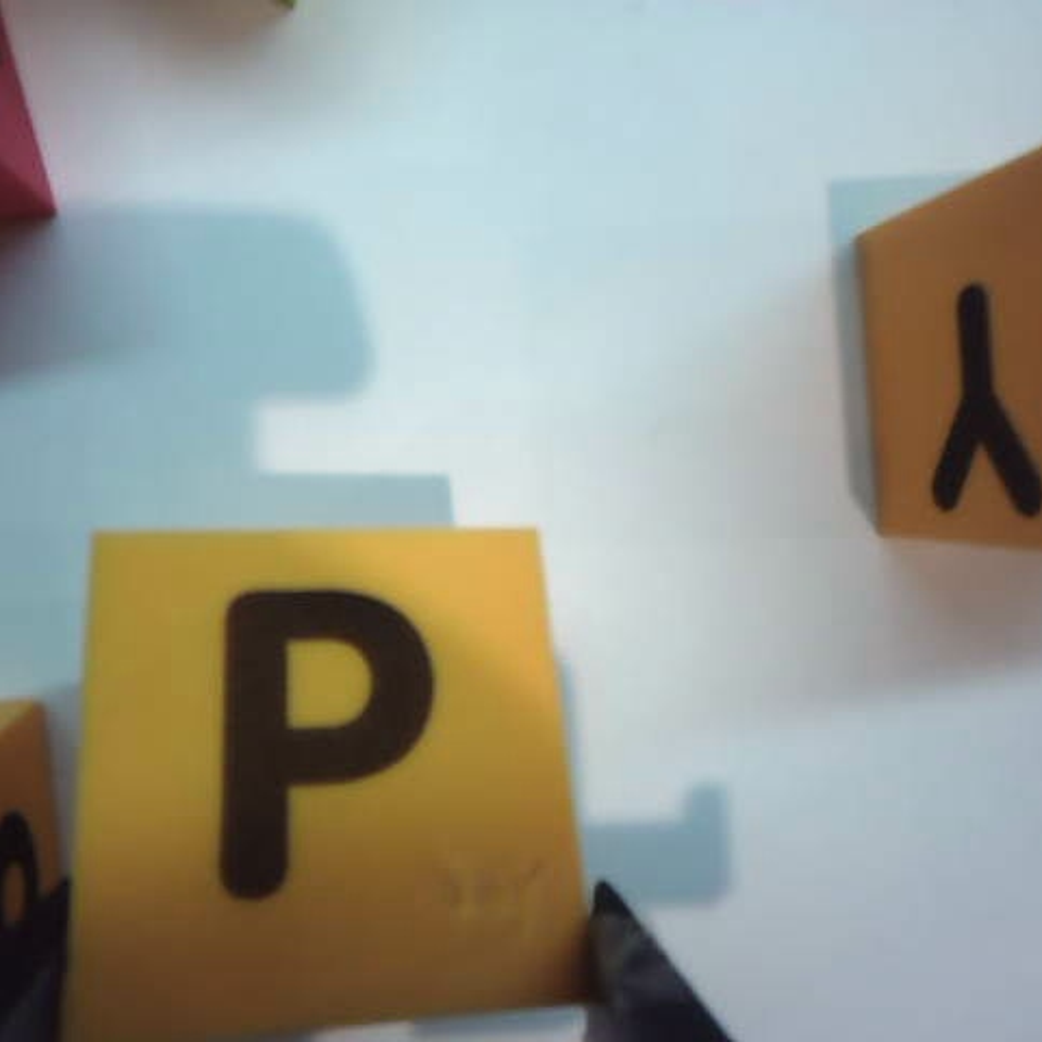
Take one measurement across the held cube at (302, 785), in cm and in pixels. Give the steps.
Real span: about 4.7 cm
Edges: (80, 788), (566, 782)
Span in pixels = sqrt((566 - 80)^2 + (788 - 782)^2) = 486 px
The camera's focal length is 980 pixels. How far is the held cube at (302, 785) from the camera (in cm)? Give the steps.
Distance = focal length * real span / span in pixels = 980 * 4.7 / 486 = 9.5 cm
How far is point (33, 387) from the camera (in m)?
0.152
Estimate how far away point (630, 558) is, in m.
0.161
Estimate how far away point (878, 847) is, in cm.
16.6
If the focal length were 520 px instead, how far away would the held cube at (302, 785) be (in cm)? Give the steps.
Distance = focal length * real span / span in pixels = 520 * 4.7 / 486 = 5.0 cm
